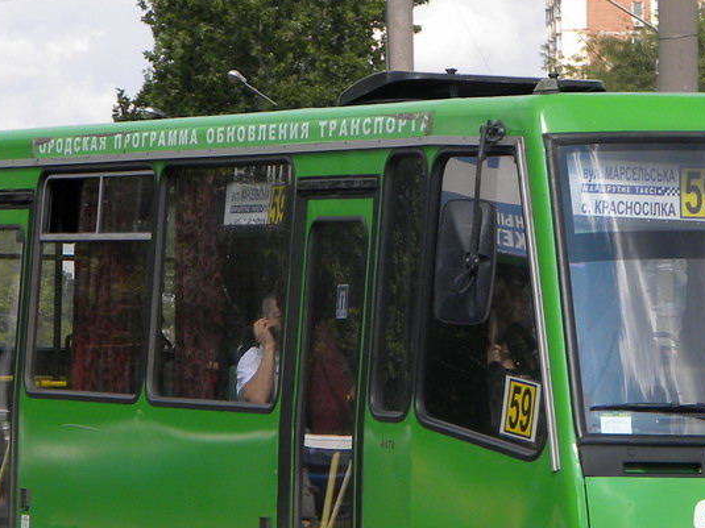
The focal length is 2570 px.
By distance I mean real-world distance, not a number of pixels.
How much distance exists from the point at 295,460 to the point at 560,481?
6.02ft

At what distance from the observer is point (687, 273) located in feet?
26.3

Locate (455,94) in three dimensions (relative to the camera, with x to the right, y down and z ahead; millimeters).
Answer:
(407, -672, 10187)

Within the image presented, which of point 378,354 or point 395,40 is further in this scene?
point 395,40

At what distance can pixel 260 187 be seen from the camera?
983cm

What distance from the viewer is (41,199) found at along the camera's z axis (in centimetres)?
1161

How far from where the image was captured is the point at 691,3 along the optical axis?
1817 cm

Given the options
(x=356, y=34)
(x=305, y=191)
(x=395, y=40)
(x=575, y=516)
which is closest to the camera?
(x=575, y=516)

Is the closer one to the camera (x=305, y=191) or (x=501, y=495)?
(x=501, y=495)

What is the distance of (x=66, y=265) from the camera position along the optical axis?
447 inches

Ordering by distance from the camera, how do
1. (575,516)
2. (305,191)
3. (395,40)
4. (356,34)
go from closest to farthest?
1. (575,516)
2. (305,191)
3. (395,40)
4. (356,34)

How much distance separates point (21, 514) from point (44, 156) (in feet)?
5.25

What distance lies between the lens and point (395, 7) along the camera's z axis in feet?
78.3

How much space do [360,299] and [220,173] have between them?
1309mm

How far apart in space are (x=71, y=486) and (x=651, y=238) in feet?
12.3

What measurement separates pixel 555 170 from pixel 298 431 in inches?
67.4

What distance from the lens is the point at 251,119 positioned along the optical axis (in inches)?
396

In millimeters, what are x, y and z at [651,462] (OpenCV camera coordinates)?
(897, 596, 7665)

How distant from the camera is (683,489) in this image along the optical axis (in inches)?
301

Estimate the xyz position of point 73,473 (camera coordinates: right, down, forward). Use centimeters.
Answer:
(-119, 89, 1097)

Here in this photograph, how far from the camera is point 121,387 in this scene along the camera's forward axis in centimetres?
1067

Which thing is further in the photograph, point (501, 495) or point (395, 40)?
point (395, 40)

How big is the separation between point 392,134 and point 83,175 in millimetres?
2633
